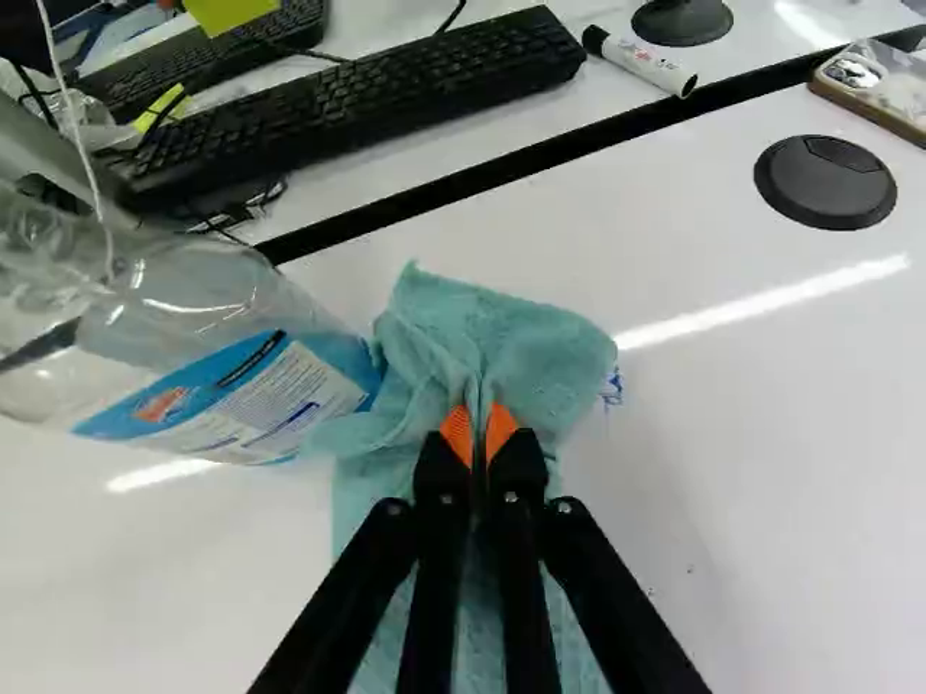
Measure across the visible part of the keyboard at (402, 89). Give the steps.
Actual span ≈ 43.6 cm
Opposite edges: (129, 176), (573, 36)
Span in pixels = √((573 - 129)² + (176 - 36)²) = 466 px
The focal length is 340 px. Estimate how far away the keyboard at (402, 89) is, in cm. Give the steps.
Depth = focal length · actual span / span in pixels = 340 · 43.6 / 466 = 31.8 cm
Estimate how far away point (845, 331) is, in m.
0.20
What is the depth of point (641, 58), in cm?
28.5
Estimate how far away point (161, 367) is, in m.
0.12
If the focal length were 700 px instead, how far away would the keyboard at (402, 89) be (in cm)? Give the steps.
Depth = focal length · actual span / span in pixels = 700 · 43.6 / 466 = 65.5 cm
